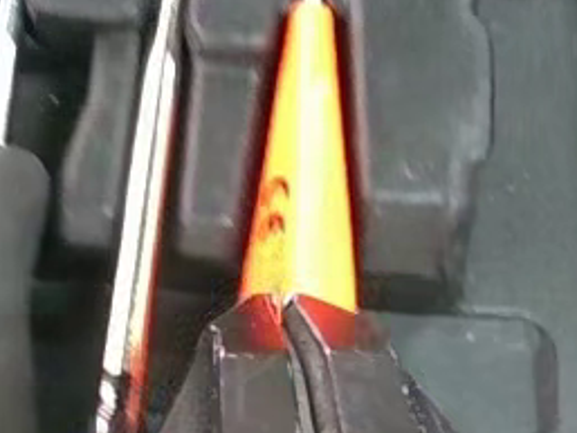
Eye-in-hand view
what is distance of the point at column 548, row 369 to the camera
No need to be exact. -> Roughly 5in.
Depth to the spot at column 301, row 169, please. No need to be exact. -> The camera is 5in from the spot at column 301, row 169.
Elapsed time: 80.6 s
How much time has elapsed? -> The elapsed time is 80.6 s.
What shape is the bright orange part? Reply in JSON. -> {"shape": "long and tapered"}
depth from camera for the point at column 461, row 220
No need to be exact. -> It's about 5in away.
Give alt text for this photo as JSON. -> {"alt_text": "Close-up of a bright orange tapered object and a shiny metal rod in a dark molded tray"}
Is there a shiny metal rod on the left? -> Yes, a shiny metal rod runs along the left side.
